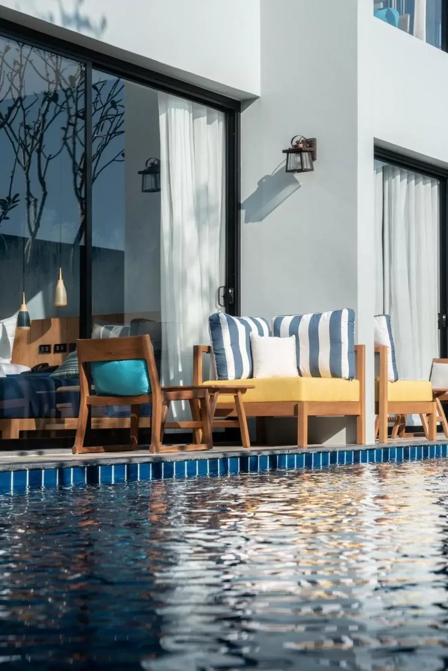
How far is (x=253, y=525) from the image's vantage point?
538cm

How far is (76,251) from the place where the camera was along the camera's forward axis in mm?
11350

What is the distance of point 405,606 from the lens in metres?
3.16

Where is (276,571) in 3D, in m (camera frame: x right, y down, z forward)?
(0.10, 0.47, 3.89)

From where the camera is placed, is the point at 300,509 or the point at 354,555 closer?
the point at 354,555

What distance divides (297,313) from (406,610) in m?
10.7

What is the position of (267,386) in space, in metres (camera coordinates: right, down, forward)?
(0.27, 0.32, 11.94)

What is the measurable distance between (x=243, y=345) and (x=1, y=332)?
2783mm

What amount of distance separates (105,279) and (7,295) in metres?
1.47

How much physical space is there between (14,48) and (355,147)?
314 cm

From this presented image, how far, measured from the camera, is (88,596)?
11.0 ft

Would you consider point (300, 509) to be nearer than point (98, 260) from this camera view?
Yes

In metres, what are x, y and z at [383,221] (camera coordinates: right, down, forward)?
(1.37, -0.98, 16.62)

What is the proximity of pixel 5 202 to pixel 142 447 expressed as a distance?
5.97 ft

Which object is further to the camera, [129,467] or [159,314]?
[159,314]

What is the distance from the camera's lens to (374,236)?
14.9 metres

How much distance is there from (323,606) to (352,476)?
20.6ft

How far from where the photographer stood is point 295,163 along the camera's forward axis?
13666 mm

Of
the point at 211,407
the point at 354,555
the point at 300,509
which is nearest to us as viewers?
the point at 354,555

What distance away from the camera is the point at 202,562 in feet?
13.5

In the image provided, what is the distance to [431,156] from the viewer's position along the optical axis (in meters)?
16.7

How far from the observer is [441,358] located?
17.5 meters

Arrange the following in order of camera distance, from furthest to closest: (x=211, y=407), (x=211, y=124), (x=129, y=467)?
(x=211, y=124) > (x=211, y=407) > (x=129, y=467)
